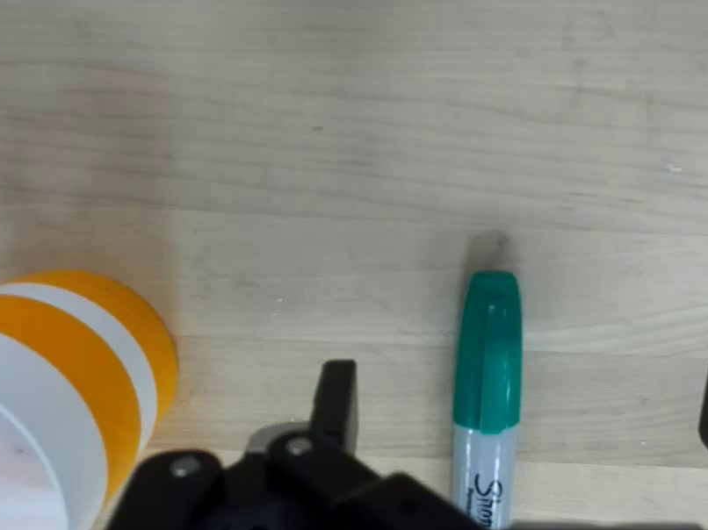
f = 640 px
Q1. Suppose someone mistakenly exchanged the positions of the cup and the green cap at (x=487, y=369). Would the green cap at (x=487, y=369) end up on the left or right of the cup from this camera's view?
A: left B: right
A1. A

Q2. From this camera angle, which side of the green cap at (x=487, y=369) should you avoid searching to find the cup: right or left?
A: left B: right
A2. B

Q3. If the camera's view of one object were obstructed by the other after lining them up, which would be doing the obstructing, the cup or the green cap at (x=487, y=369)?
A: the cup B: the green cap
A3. A

